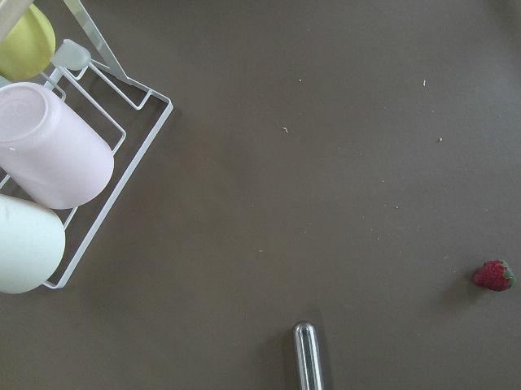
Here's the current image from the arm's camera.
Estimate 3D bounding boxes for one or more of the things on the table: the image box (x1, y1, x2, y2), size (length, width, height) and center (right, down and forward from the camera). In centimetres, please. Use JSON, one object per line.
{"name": "red strawberry", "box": [473, 260, 515, 291], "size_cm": [3.0, 2.7, 3.0], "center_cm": [24.0, 8.3, 38.9]}

